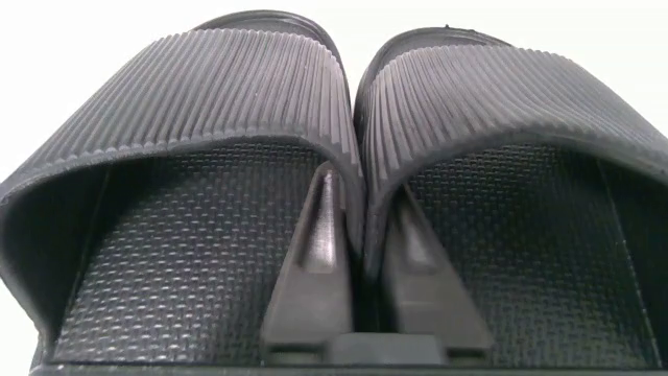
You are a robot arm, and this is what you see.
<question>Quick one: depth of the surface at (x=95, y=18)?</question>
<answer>27.4 centimeters</answer>
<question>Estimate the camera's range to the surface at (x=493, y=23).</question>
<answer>23.2 centimeters</answer>
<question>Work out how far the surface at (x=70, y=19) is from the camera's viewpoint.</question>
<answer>28.0 centimeters</answer>
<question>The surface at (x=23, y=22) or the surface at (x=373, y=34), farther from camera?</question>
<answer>the surface at (x=23, y=22)</answer>
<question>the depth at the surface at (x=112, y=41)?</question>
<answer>28.4 centimeters</answer>
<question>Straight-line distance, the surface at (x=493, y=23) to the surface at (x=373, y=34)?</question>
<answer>8.2 centimeters</answer>
